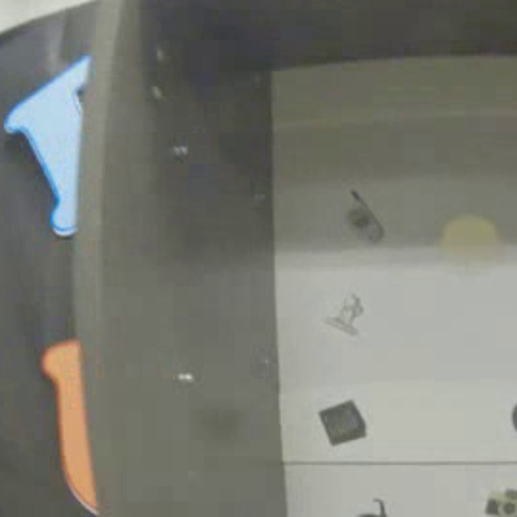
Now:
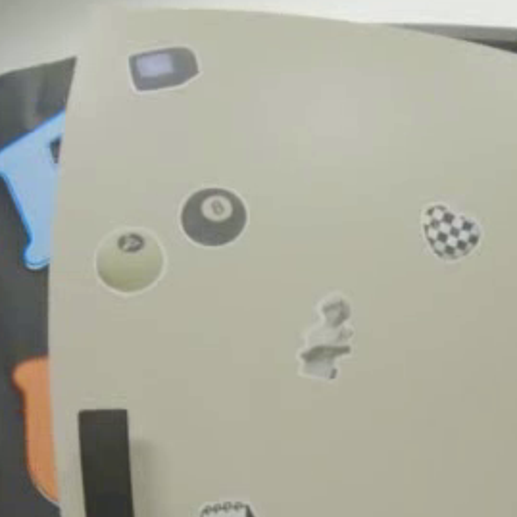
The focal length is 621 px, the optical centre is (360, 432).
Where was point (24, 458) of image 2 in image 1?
[59, 458]
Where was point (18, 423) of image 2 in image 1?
[51, 418]
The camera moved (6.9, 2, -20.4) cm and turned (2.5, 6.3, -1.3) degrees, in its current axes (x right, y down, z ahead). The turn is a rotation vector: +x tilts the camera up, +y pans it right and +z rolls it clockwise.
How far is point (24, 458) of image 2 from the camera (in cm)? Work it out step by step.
Match in image 1: (59, 458)
Lens distortion: too large to triangulate
Depth ≈ 100.9 cm
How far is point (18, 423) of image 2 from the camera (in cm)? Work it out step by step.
Match in image 1: (51, 418)
Lens distortion: too large to triangulate
Depth ≈ 100.7 cm
